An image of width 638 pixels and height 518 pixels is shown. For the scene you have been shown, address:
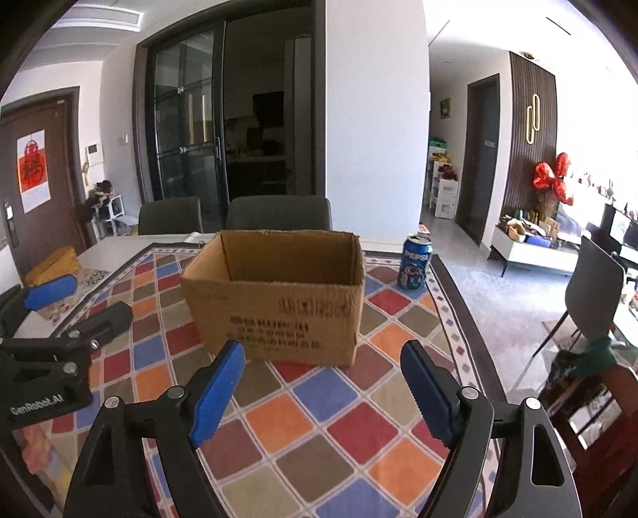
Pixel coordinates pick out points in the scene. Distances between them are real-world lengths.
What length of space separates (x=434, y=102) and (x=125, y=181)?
487.3 cm

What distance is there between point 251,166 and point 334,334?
3.498 meters

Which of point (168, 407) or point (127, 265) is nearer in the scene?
point (168, 407)

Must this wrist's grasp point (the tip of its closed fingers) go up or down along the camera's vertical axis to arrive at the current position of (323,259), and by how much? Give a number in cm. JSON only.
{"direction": "up", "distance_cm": 6.2}

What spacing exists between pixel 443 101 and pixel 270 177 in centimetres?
316.5

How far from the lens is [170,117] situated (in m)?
1.342

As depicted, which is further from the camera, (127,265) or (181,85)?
(181,85)

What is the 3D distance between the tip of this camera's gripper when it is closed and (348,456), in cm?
20.0

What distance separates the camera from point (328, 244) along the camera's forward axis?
1.284ft

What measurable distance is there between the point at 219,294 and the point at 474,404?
0.920ft

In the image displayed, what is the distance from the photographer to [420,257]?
0.461 m

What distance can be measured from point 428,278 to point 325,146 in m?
1.067

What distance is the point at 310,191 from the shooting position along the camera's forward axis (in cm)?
159.6

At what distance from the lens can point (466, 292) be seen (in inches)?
67.91

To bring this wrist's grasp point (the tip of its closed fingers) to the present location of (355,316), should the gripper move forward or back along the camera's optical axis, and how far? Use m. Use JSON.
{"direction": "forward", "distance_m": 0.154}

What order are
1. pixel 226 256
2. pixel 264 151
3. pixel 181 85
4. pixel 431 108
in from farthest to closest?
pixel 431 108 → pixel 264 151 → pixel 181 85 → pixel 226 256

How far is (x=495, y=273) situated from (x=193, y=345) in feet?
8.148

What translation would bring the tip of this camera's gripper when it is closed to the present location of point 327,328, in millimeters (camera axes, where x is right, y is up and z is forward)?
(5, -29, 165)

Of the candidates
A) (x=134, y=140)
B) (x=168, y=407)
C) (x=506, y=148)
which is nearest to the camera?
(x=168, y=407)

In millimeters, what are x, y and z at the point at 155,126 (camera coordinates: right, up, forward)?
(-1330, 1180, 1359)

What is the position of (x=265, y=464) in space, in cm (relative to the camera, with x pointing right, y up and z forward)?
(-6.5, -21.7, 21.4)

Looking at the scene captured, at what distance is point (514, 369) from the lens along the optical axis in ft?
3.426

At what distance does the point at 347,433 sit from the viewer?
0.252m

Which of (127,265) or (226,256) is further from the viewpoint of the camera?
(127,265)

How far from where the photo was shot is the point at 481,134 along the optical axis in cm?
237.2

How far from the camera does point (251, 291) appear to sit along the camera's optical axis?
27.2 cm

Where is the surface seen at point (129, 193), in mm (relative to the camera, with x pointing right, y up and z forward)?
(-1678, 707, 1564)
